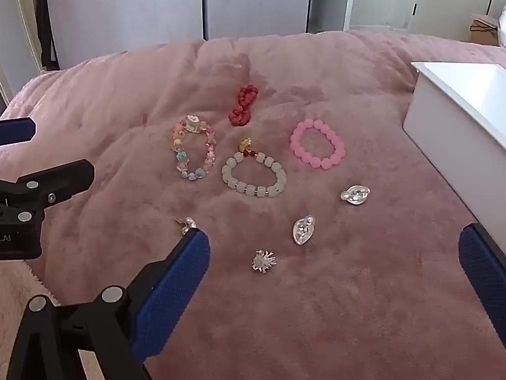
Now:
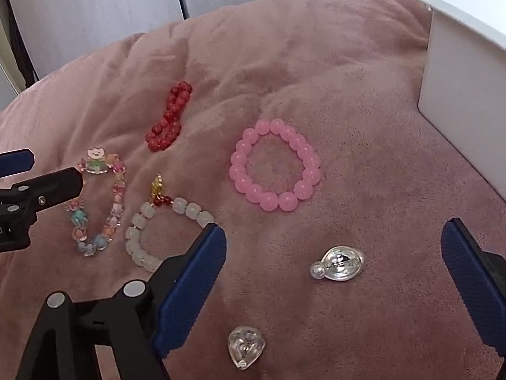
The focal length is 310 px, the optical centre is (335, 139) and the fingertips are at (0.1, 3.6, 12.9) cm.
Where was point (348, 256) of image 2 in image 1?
[360, 190]
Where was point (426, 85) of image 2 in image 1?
[409, 116]
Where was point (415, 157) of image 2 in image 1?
[397, 151]
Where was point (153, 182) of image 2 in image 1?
[243, 141]
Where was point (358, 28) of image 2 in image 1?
[369, 71]
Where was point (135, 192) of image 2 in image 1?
[225, 147]
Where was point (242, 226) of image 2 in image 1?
[298, 173]
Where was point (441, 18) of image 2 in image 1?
[424, 78]
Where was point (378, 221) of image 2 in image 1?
[375, 179]
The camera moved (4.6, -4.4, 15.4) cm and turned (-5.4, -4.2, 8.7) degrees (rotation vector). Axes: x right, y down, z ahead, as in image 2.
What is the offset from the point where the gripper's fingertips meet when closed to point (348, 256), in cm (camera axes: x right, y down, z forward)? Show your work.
Same point in image 1: (360, 190)
Lens distortion: small
Corrected for the turn = (360, 190) rotated by (5.4, 4.2, -8.7) degrees = (388, 155)
Shift in y = 155 - 256 = -101 px
Pixels from centre = 155 - 139 = 16 px
Depth = (focal length × move down - pixels from centre × move ahead) / shift = (310 × (-4.4) - 16 × 15.4) / (-101) = (-1364 - 246.4) / (-101) = -1610.4 / (-101) = 15.9 cm
Right of the camera ≈ 0.7 cm
Down from the camera ≈ 6.3 cm
Offset = (right, down, depth) - fingertips = (0.7, 6.3, 15.9) - (0.1, 3.6, 12.9) = (0.6, 2.7, 3.0) cm
Between the fingers? no
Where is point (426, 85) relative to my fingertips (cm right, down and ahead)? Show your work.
Same point in image 1: (409, 116)
Lens distortion: too large to triangulate
Estimated depth ≈ 22.6 cm
Right of the camera ≈ 7.0 cm
Down from the camera ≈ -4.1 cm
Offset = (right, down, depth) - fingertips = (7.0, -4.1, 22.6) - (0.1, 3.6, 12.9) = (6.9, -7.7, 9.7) cm
Between the fingers? no
